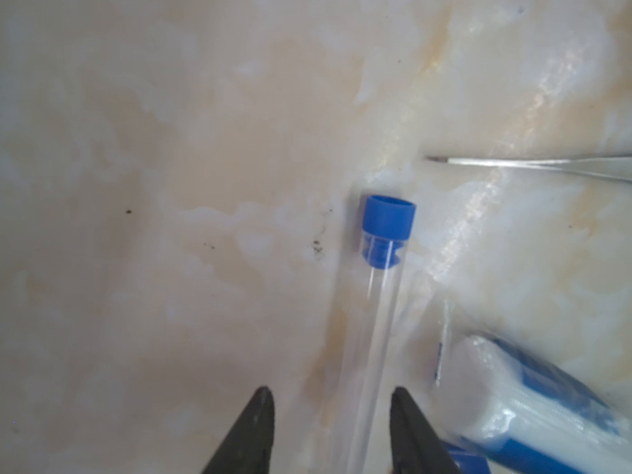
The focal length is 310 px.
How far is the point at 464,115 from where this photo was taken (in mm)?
94

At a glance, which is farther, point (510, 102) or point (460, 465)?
point (460, 465)

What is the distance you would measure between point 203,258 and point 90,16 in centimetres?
7.5

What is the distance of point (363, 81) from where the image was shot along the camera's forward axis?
0.305 feet

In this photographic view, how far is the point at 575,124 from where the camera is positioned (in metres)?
0.093

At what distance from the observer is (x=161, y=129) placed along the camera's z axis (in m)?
0.099

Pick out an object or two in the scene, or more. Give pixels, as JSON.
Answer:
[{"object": "slim clear blue-capped tube", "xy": [370, 317]}]

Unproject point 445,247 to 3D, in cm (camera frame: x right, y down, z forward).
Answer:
(4.6, 0.3, 10.5)

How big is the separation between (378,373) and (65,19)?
0.492ft

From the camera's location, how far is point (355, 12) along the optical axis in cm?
8.8

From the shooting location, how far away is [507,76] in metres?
0.091

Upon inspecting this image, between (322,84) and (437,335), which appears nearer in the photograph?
(322,84)

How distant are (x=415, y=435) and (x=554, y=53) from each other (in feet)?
0.358

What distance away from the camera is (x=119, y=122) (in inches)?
3.91

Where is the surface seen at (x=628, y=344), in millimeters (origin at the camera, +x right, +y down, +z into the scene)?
(120, 38, 112)

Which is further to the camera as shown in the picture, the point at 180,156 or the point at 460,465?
the point at 460,465

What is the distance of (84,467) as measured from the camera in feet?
0.448
